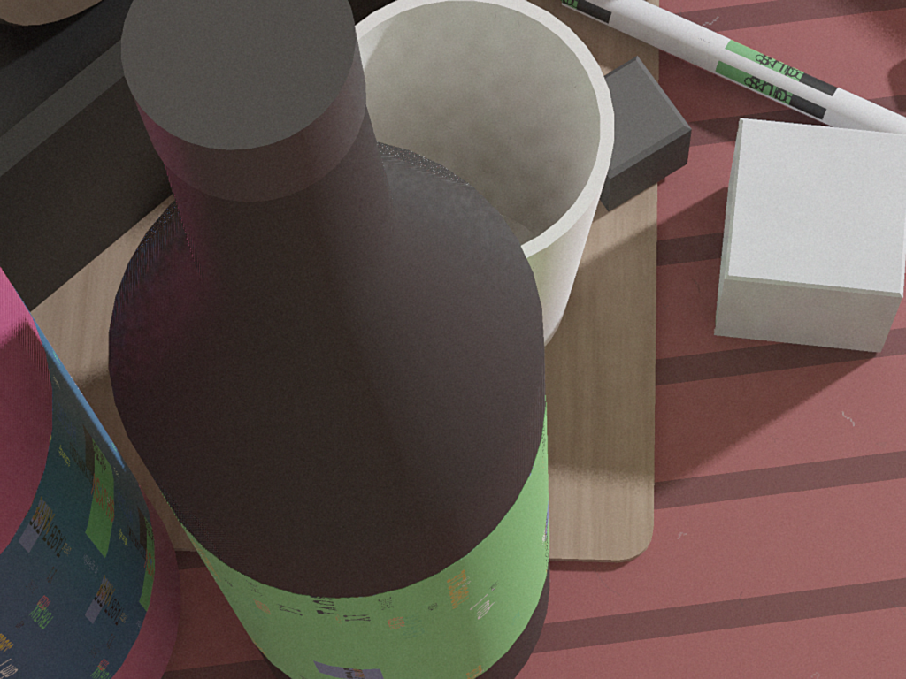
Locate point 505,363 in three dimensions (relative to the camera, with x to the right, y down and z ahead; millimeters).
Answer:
(9, 4, 390)

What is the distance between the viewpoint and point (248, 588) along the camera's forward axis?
1.446 ft

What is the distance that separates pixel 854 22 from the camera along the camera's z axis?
62.8cm

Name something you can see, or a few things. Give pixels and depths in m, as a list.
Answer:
- bottle [330,357]: 0.358 m

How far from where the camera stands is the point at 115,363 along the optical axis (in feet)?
1.314

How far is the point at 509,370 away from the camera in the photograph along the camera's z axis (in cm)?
39.1

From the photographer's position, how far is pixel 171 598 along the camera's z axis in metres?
0.567

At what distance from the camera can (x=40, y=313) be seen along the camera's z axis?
60.8 centimetres

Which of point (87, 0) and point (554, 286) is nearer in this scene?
point (554, 286)

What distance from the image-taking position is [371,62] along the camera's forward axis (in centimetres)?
52.7

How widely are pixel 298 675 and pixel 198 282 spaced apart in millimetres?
184

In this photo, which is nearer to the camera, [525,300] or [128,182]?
[525,300]

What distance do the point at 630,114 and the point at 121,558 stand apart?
0.179 metres

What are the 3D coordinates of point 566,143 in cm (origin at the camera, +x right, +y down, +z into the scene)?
(2.7, -4.6, 54.7)

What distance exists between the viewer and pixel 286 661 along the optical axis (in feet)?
1.674

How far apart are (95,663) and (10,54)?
0.193 m

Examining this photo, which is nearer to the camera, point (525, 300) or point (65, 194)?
point (525, 300)

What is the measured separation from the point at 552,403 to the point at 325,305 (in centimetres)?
25.2
